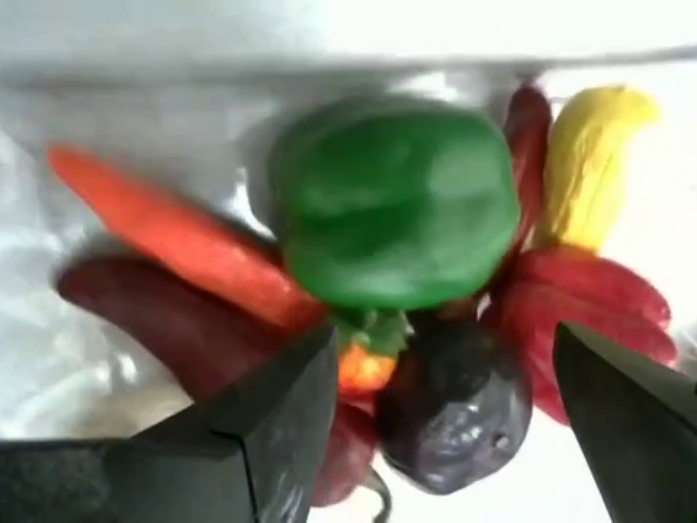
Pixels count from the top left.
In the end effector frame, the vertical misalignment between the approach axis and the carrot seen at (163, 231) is 1.0 centimetres up.
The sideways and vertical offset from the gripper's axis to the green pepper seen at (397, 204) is 1.1 centimetres to the left and 2.0 centimetres up.
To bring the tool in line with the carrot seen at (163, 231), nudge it left.
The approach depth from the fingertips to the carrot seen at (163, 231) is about 6.0 centimetres.
